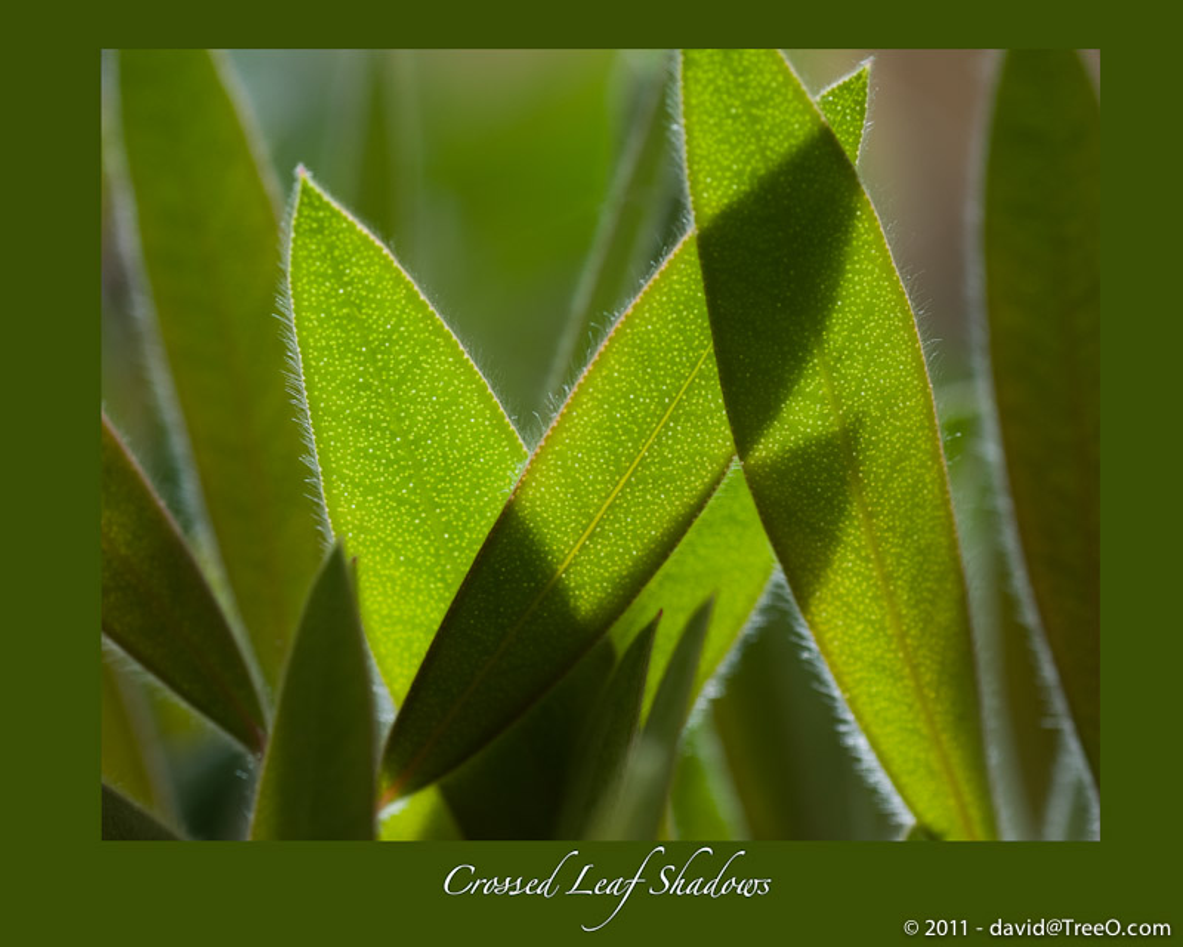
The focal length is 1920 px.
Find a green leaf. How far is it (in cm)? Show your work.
Pixel: (836, 419)
Opposite edges: (729, 52), (954, 833)
Span in the image = √((954 − 729)² + (833 − 52)²) = 813 px
Real span ≈ 5.5 cm
Distance from the camera = focal length × real span ÷ span in the image = 1920 × 5.5 ÷ 813 = 13.0 cm
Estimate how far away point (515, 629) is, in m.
0.133
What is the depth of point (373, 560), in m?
0.136
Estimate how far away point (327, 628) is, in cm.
12.2
